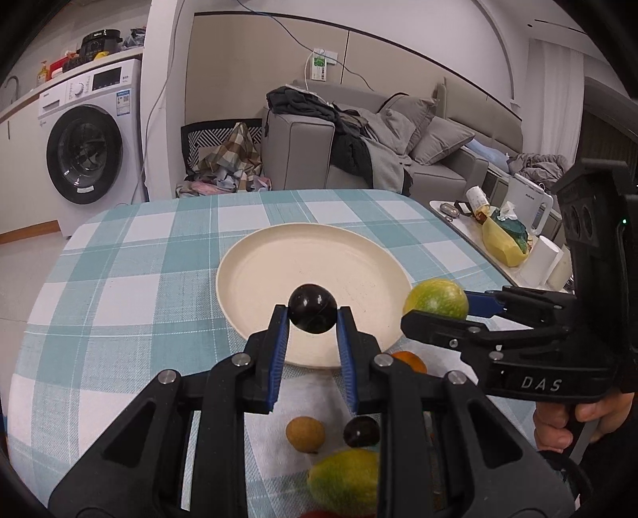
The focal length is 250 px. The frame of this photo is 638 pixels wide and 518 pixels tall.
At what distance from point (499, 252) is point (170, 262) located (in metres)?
0.88

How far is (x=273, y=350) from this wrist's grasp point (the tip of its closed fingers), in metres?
0.05

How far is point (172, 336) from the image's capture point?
0.745ft

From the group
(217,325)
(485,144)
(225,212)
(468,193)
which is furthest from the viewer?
(485,144)

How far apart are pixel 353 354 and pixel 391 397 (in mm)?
25

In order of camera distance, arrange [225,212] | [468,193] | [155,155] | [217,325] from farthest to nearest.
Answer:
[155,155] > [468,193] > [225,212] > [217,325]

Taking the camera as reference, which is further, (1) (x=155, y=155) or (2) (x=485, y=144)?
(2) (x=485, y=144)

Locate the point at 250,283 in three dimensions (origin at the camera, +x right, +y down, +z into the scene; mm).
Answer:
(-78, 42, 299)

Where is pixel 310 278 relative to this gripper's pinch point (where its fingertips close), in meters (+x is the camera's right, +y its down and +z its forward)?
(-0.002, 0.002, 0.195)

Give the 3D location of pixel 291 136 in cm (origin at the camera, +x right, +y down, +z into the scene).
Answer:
(-10.6, -58.1, 114.8)

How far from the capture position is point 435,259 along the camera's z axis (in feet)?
1.35

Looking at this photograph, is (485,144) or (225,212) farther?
(485,144)

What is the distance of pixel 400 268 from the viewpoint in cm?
30.6

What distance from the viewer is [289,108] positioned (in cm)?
126.7

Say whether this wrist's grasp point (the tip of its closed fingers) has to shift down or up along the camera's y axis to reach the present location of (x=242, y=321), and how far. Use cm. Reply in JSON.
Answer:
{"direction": "down", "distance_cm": 4.2}

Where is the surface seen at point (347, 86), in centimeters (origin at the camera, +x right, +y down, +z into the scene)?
(27.8, -130.6, 162.2)

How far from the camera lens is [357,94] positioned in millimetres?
1673

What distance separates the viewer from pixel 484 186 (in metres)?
1.64

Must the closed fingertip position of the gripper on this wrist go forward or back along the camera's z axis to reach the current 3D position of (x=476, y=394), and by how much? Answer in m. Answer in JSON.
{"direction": "back", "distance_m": 0.077}

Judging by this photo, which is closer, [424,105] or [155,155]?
[155,155]

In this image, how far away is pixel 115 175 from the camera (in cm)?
102.1

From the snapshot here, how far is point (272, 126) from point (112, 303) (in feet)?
4.61

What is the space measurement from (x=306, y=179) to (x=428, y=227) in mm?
932

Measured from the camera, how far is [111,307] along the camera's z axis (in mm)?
233

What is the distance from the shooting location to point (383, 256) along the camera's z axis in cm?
33.0

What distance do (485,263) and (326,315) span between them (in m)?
0.47

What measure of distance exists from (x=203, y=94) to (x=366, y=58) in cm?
134.5
